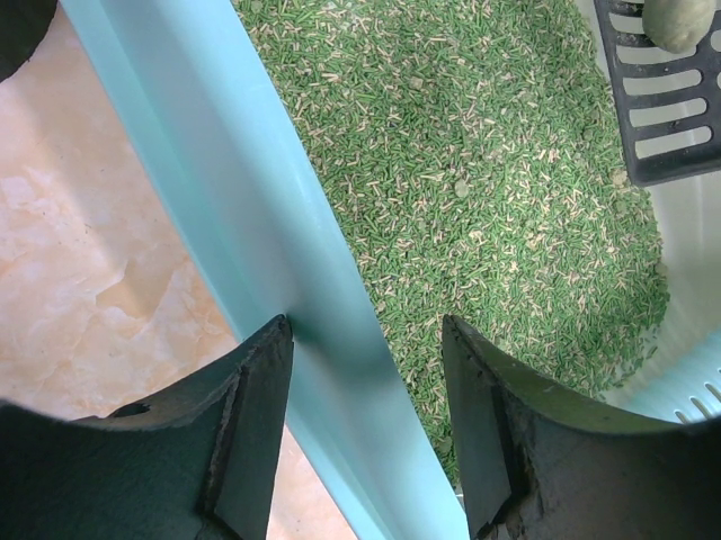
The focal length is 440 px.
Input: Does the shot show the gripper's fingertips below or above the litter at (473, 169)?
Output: Below.
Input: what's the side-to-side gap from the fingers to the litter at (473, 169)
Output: 66 millimetres right.
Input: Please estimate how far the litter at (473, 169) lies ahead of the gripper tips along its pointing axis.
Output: 147 millimetres.
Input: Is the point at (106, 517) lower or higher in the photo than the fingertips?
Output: Lower.
